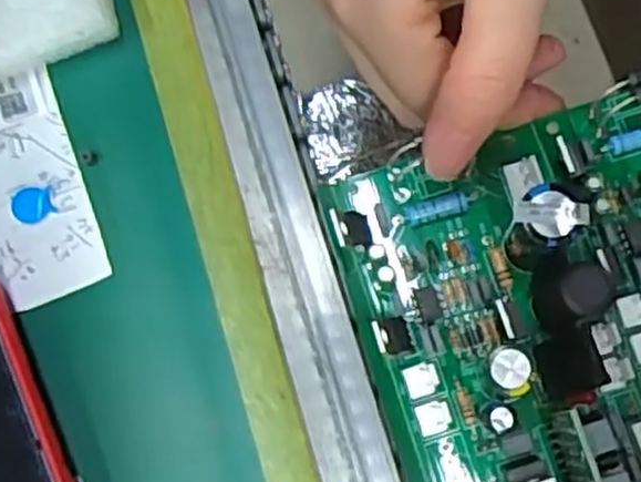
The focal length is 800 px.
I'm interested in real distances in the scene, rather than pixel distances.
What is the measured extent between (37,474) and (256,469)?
0.172 feet

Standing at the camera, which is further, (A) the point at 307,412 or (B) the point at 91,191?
(B) the point at 91,191

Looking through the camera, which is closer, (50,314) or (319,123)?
(50,314)

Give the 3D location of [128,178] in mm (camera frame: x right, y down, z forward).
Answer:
(-51, -17, 222)

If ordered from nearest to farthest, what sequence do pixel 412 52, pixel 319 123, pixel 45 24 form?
pixel 412 52, pixel 45 24, pixel 319 123

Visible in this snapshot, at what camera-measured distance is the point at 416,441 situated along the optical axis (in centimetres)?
20.7

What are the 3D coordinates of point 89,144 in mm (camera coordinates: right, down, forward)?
(-63, -26, 226)

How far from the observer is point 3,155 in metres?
0.230

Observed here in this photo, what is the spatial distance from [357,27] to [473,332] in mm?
84

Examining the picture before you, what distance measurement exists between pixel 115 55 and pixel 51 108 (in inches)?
0.92

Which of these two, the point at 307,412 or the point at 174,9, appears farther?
the point at 174,9

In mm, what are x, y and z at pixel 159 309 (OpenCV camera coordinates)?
(-41, 18, 212)

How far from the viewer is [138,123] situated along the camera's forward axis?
224 millimetres

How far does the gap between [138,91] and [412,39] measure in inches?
3.04

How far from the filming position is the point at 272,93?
232 millimetres

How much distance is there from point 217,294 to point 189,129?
1.81 inches

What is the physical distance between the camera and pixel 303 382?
0.203 metres

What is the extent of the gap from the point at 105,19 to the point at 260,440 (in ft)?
0.388

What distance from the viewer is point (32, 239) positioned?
0.735 ft

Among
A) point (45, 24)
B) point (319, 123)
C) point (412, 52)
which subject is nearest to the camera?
point (412, 52)

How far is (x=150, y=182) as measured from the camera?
8.69 inches

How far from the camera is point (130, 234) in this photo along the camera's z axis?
219 millimetres

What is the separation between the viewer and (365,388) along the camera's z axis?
212 millimetres
